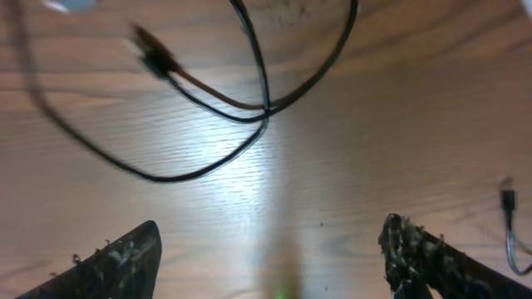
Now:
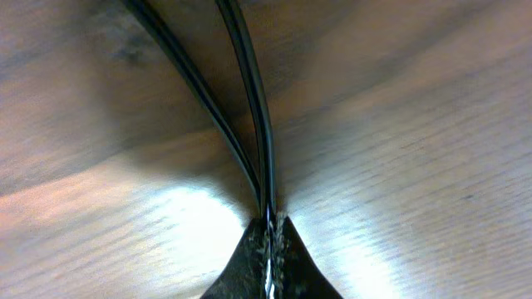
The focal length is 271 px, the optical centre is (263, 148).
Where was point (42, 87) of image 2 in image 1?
[218, 35]
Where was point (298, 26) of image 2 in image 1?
[310, 45]
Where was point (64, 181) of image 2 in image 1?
[204, 72]
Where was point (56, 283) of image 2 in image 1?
[171, 119]
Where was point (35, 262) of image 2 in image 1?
[169, 105]
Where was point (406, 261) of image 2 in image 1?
[325, 163]
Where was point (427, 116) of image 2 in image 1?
[346, 93]
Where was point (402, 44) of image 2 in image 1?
[342, 62]
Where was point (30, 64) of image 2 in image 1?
[218, 26]
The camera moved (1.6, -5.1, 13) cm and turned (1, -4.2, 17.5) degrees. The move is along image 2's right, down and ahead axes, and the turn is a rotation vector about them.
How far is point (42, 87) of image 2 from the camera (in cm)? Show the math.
Match in image 1: (218, 35)
Lens distortion: small
Corrected for the turn = (218, 35) rotated by (-1, 4.2, -17.5) degrees = (208, 57)
Disparity in x = 208 - 42 = 166 px
Pixels from centre = 208 - 263 = -55 px
Depth = (focal length * move right - pixels from centre * move ahead) / disparity = (271 * 1.6 - (-55) * 13) / 166 = (433.6 - (-715)) / 166 = 1148.6 / 166 = 6.9 cm
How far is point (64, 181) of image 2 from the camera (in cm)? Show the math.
Match in image 1: (204, 72)
Lens distortion: small
Corrected for the turn = (204, 72) rotated by (-1, 4.2, -17.5) degrees = (206, 96)
Disparity in x = 206 - 64 = 142 px
Pixels from centre = 206 - 263 = -57 px
Depth = (focal length * move right - pixels from centre * move ahead) / disparity = (271 * 1.6 - (-57) * 13) / 142 = (433.6 - (-741)) / 142 = 1174.6 / 142 = 8.3 cm
